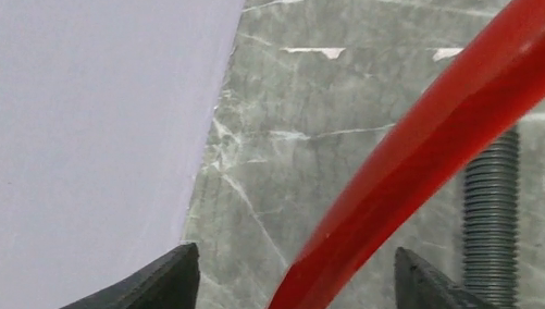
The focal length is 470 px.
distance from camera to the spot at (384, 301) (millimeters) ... 242
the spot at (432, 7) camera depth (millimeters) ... 273
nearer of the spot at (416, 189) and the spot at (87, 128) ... spot at (416, 189)
